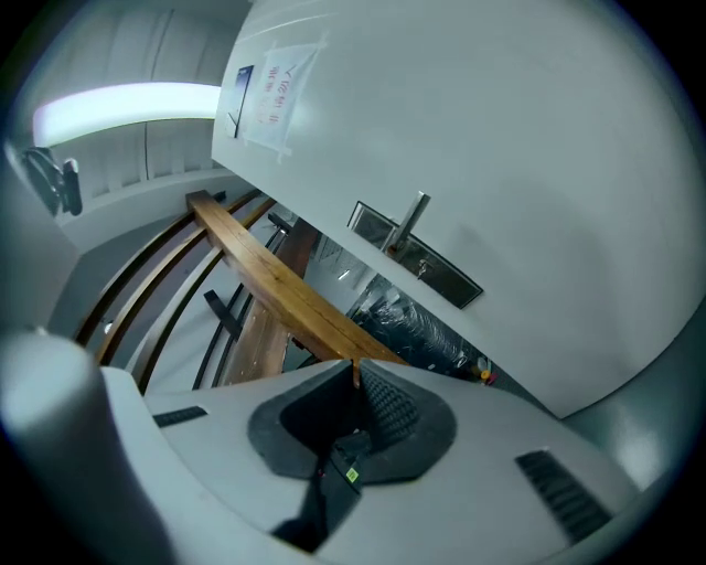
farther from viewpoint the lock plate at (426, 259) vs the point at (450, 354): The point at (450, 354).
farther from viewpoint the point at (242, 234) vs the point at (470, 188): The point at (242, 234).
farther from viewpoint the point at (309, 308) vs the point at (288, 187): The point at (309, 308).
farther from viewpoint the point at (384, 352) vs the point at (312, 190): The point at (384, 352).
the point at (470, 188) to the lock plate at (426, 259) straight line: 17.2 cm.
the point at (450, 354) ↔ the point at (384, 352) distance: 67.0 cm.
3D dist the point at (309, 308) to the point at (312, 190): 42.9 cm.
